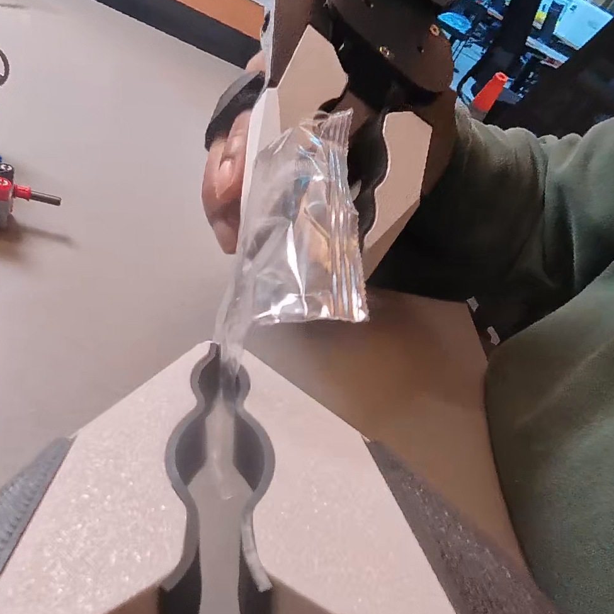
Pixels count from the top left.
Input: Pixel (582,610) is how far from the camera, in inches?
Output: About 8.7 in.
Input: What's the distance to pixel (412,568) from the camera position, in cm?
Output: 7.0 cm or so.
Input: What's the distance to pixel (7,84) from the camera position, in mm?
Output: Around 374 mm.
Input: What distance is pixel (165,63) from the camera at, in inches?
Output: About 22.1 in.
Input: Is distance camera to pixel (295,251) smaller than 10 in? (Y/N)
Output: Y
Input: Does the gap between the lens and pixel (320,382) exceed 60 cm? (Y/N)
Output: N
